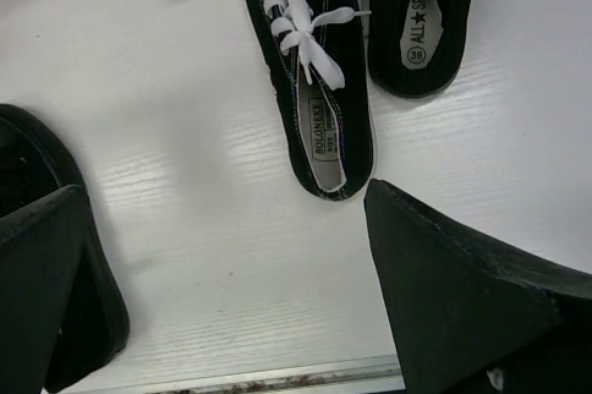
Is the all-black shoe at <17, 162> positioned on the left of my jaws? yes
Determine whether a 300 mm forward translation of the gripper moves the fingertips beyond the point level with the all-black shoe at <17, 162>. yes
